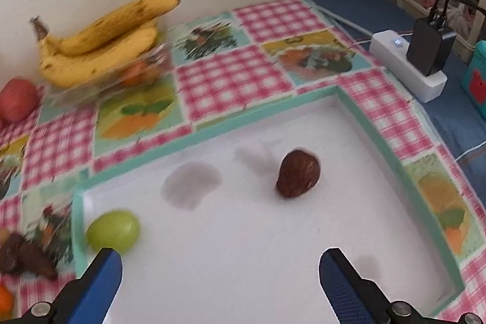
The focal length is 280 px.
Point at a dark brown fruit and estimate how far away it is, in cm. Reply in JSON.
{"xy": [298, 174], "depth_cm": 21.9}
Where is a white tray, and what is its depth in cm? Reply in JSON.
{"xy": [418, 273], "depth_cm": 18.2}
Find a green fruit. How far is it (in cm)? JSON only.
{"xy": [114, 230], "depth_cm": 21.7}
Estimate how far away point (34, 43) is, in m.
0.378
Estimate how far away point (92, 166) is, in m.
0.298
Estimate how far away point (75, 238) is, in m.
0.229
